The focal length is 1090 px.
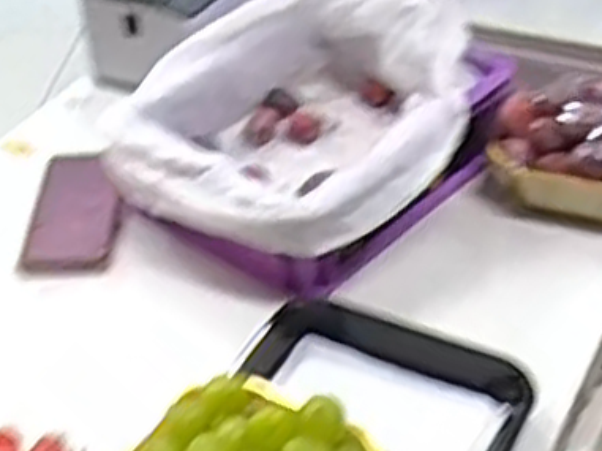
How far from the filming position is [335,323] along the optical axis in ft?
2.67

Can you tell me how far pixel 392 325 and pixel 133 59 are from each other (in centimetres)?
44.9

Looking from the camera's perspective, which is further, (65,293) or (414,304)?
(65,293)

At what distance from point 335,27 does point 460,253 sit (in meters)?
0.27

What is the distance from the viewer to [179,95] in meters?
0.95

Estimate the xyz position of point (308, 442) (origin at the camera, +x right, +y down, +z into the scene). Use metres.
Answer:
(0.005, 0.132, 0.667)

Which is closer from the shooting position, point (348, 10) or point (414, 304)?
point (414, 304)

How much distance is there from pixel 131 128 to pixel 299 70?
20.6 cm

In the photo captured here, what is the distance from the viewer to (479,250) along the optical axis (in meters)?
0.90

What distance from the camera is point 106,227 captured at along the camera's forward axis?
0.94m

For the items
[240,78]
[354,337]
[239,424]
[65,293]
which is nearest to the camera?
[239,424]

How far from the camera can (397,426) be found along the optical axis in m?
0.79

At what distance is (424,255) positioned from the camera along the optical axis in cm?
88.2

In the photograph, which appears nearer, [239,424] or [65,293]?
[239,424]

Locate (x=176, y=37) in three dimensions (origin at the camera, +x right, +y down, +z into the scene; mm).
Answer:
(-122, -184, 1064)

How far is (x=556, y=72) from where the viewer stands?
39.60 inches

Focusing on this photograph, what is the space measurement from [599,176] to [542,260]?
82 millimetres

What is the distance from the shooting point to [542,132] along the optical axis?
2.966ft

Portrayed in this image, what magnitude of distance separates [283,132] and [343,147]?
0.190ft

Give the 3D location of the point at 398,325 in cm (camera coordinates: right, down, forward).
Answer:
(7.2, 7.3, 80.2)

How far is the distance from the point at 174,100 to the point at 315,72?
17.0cm

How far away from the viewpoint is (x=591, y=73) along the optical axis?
988 mm

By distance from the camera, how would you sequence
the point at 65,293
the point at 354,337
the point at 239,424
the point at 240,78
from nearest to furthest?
the point at 239,424
the point at 354,337
the point at 65,293
the point at 240,78
